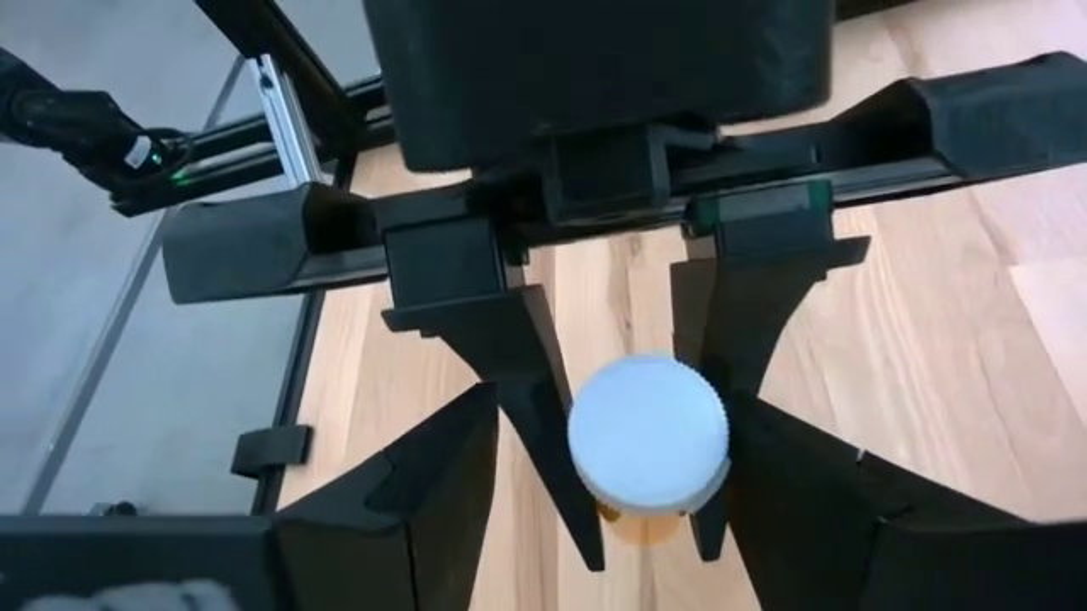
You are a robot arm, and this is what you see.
Query: Is the white cap's width under 0.4 inches?
Result: No.
